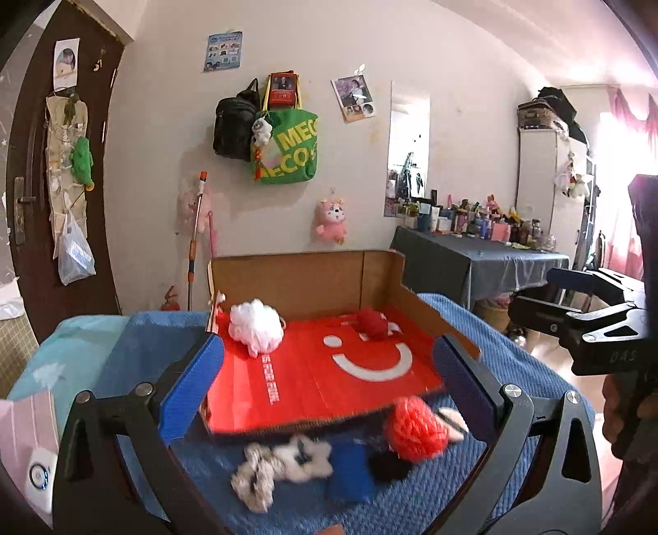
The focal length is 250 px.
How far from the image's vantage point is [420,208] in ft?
4.60

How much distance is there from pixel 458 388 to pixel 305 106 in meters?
1.43

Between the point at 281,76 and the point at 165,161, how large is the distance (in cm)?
75.9

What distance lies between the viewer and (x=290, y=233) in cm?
138.2

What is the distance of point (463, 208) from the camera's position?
1.45 m

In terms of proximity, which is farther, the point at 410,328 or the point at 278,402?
the point at 410,328

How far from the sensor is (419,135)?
4.531ft

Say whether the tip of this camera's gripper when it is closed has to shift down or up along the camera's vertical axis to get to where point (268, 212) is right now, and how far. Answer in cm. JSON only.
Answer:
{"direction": "up", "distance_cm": 30.5}

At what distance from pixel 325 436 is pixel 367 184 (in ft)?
4.42

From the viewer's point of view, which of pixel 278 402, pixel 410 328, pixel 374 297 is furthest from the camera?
pixel 374 297

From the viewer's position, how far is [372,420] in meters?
0.26

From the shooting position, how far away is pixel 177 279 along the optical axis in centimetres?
130.0

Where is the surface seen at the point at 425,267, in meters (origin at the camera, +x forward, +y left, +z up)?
(1.223, -0.499, -0.023)

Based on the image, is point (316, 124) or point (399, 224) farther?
point (399, 224)

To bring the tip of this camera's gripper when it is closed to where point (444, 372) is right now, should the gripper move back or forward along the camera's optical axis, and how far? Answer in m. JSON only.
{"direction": "back", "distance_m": 0.039}

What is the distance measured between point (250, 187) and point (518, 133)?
7.355 ft

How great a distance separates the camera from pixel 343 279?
48.0 cm

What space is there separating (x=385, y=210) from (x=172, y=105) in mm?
1401

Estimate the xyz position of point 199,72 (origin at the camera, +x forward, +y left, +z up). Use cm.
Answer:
(97.4, 69.9, 104.6)

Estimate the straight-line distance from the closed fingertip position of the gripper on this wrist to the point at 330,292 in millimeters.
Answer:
350

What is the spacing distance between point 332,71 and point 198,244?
122.3 cm

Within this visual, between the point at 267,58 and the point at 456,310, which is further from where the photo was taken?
the point at 267,58

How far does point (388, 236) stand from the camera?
5.029ft

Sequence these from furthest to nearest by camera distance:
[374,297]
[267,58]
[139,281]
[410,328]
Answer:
1. [139,281]
2. [267,58]
3. [374,297]
4. [410,328]

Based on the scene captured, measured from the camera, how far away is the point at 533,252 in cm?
116.5

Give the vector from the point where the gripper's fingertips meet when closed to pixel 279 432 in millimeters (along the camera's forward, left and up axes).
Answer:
(85, 48, -140)

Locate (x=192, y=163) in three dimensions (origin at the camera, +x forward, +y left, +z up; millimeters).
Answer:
(1138, 711, 522)
